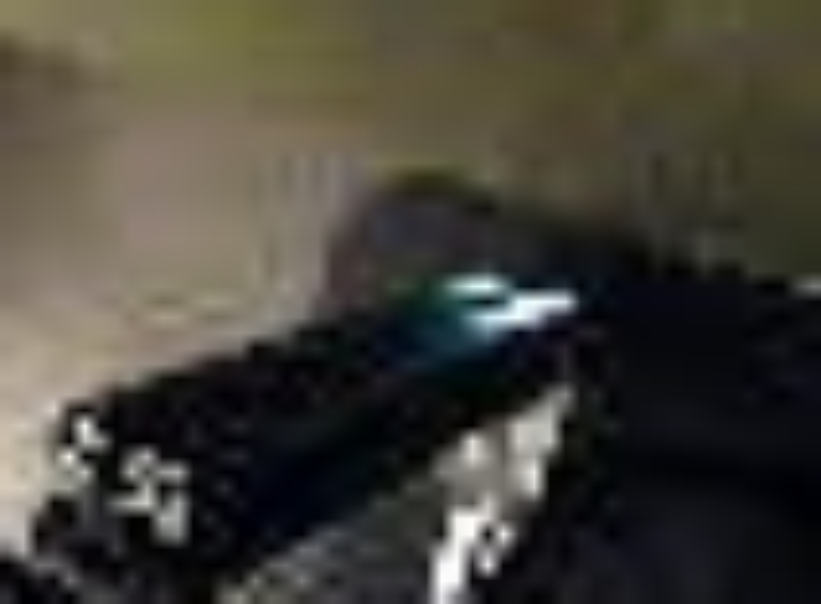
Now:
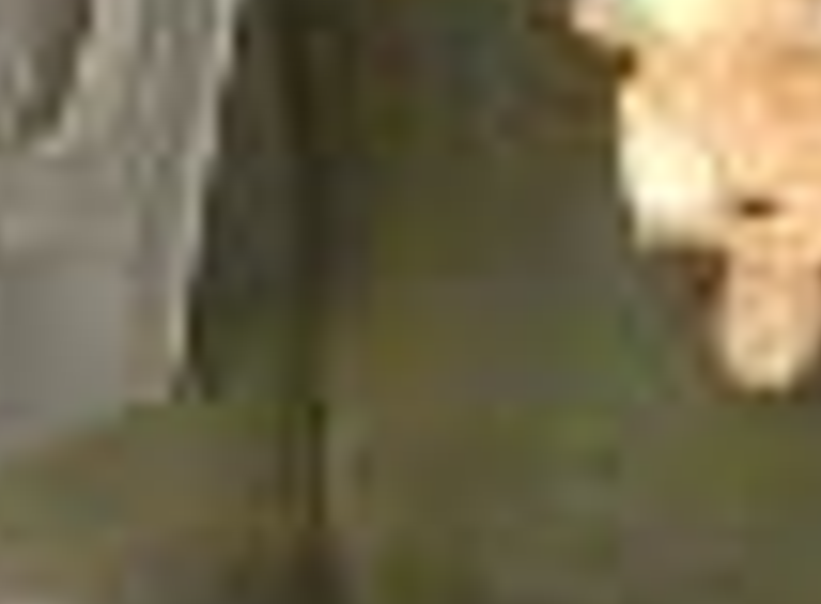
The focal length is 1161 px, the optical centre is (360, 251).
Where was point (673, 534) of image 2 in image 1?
out of view
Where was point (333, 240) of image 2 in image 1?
out of view
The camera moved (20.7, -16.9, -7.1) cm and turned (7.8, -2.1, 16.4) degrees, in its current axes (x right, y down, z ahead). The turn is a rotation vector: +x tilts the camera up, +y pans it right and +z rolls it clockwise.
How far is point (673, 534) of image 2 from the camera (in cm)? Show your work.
In image 1: out of view, so can't triangulate
Estimated depth ≈ 39.0 cm
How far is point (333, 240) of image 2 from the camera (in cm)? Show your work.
In image 1: out of view, so can't triangulate
Estimated depth ≈ 44.1 cm
